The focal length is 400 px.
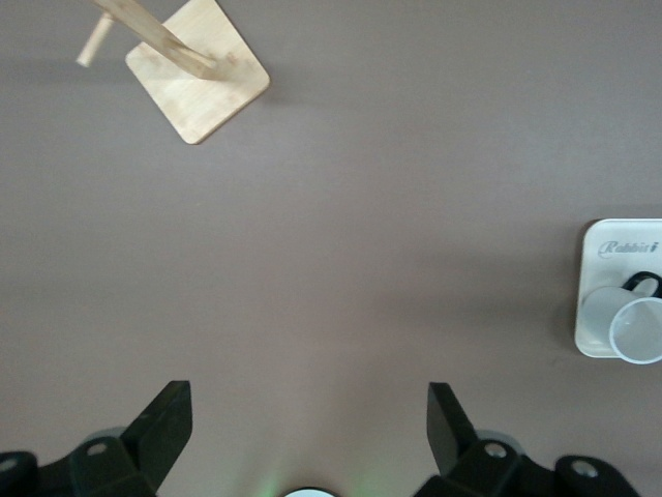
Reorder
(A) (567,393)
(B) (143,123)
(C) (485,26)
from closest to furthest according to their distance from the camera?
(C) (485,26) → (B) (143,123) → (A) (567,393)

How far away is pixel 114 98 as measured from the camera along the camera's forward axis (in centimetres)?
60.9

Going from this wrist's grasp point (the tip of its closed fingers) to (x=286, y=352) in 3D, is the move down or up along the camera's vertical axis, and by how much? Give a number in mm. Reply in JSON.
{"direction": "down", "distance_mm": 101}

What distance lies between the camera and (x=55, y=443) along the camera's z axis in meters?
0.702

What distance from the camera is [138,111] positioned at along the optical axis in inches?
24.03

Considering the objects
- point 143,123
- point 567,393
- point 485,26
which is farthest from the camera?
point 567,393

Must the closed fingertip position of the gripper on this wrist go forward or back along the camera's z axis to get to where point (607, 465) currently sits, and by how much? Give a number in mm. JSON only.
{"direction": "back", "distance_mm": 68}

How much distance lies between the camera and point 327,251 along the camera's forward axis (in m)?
0.631

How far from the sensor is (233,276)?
2.112 feet

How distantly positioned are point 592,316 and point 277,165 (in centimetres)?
52.6

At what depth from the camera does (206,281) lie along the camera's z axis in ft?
2.122

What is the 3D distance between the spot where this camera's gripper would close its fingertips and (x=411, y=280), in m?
0.487

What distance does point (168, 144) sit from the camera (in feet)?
2.022

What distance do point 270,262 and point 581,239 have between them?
0.486 m

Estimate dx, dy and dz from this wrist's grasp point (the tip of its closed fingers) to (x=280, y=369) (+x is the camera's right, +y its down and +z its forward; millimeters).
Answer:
(-78, 130, 500)

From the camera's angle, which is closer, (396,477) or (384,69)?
(384,69)

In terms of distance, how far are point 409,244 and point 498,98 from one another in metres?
0.251

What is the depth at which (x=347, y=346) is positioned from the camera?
65.4 centimetres

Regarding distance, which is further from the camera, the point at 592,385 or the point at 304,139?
the point at 592,385

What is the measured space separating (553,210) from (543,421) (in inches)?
13.78

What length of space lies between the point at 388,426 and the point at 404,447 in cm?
4.9

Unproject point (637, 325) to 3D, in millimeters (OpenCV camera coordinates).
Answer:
(444, 106, 582)

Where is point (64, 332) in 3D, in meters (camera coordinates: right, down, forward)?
(-0.455, 0.135, 0.670)

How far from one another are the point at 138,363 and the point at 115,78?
0.458 meters

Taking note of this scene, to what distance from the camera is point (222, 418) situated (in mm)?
682

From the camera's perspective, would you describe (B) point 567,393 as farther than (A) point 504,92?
Yes

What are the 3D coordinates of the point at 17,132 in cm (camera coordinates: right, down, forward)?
(-49.6, -18.9, 62.1)
